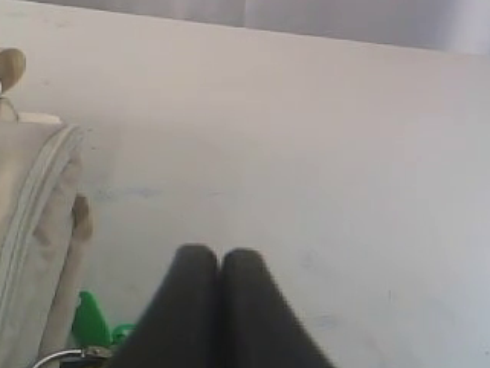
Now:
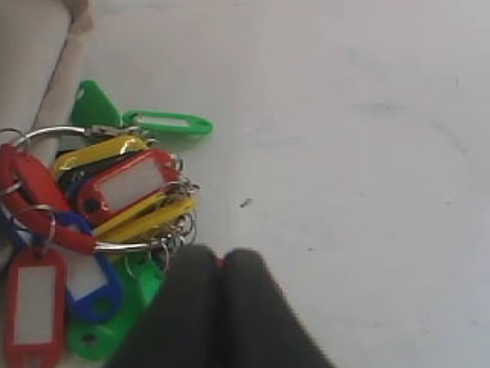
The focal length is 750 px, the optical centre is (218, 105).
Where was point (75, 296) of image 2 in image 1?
out of view
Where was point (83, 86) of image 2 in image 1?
[81, 296]
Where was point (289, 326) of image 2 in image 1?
on the gripper
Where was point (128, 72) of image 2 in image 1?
[119, 271]
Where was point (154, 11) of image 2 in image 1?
[144, 199]
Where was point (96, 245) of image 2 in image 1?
out of view
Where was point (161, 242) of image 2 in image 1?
out of view
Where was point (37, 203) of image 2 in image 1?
out of view
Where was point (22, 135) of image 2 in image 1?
out of view
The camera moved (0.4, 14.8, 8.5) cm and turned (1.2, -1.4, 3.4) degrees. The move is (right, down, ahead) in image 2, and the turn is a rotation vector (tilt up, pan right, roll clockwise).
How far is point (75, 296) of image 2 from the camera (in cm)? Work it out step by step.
In image 1: out of view, so can't triangulate
Depth: about 28.9 cm
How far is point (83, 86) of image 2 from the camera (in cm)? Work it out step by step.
In image 1: (81, 296)
Lens distortion: small
Corrected for the turn = (81, 296) rotated by (-1.2, 1.4, -3.4) degrees = (111, 319)
Shift in y = 319 - 86 = 233 px
Pixels from centre = 319 - 105 = 214 px
Depth = (focal length * move down - pixels from centre * move ahead) / shift = (750 * 14.8 - 214 * 8.5) / 233 = (11100 - 1819) / 233 = 9281 / 233 = 39.8 cm
